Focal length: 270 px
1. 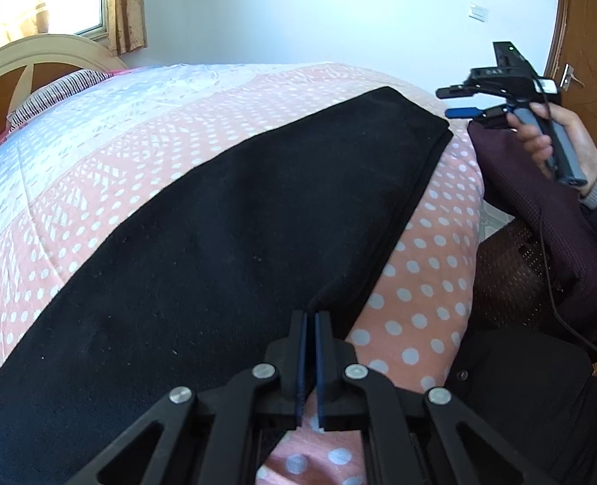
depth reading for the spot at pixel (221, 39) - 141.6 cm
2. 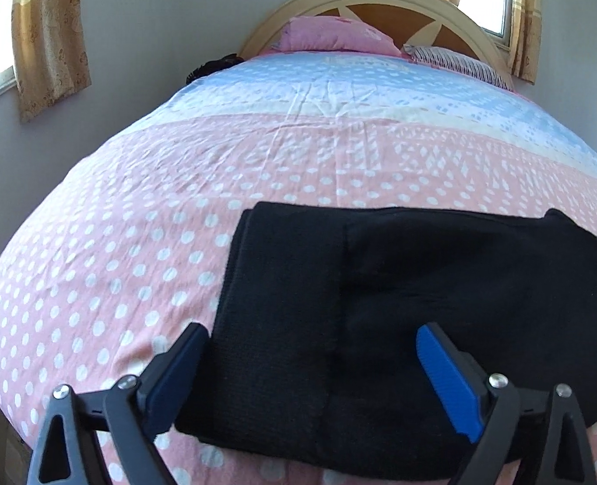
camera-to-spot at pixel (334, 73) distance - 59.0 cm
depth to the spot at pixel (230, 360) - 9.3 cm
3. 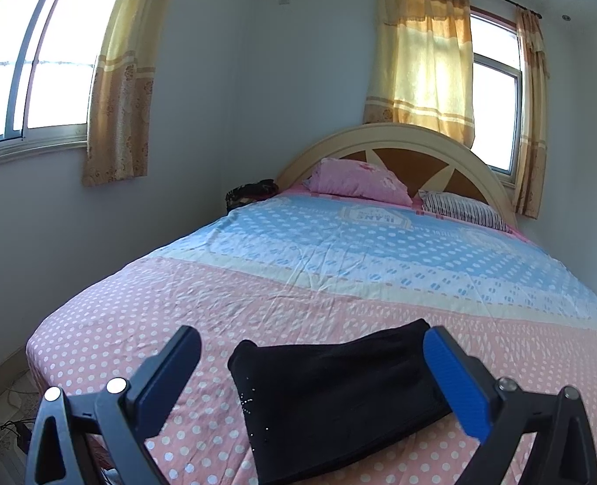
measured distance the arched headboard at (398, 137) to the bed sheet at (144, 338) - 189.0 cm
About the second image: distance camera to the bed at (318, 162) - 23.1 cm
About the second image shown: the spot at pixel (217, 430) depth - 7.5 cm
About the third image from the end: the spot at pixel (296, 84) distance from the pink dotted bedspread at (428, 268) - 43.4 cm
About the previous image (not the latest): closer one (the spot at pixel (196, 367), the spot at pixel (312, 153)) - the spot at pixel (196, 367)
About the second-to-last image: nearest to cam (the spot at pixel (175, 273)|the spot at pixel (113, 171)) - the spot at pixel (175, 273)
